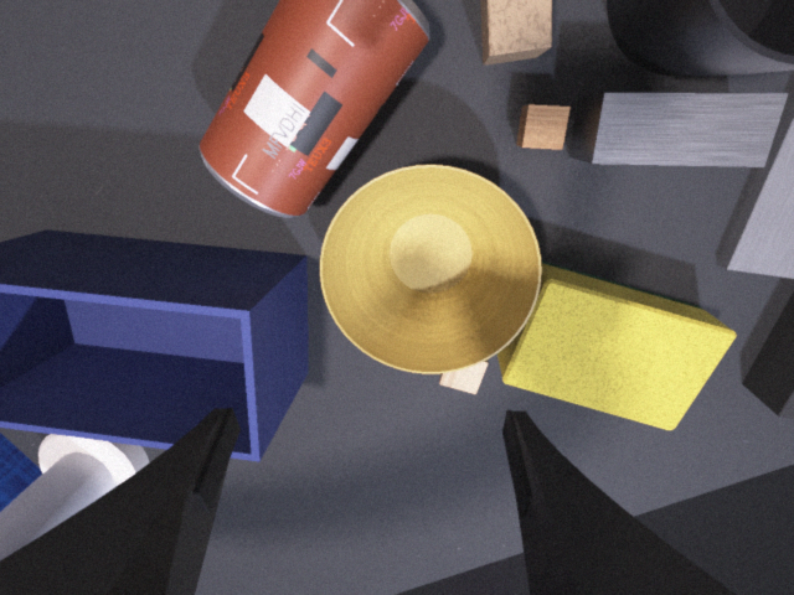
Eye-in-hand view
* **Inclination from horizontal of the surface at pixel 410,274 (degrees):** 0
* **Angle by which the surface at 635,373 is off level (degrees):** 0
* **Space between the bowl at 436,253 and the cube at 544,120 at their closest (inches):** 1.3
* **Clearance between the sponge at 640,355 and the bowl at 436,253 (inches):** 0.4
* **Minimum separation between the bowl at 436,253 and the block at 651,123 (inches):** 1.6
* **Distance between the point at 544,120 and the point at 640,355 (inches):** 5.8
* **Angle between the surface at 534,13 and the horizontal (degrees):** 0
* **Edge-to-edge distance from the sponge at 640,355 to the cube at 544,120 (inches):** 2.7
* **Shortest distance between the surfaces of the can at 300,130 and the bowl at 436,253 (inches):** 0.8
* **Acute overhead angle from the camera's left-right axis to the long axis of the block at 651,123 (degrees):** 1
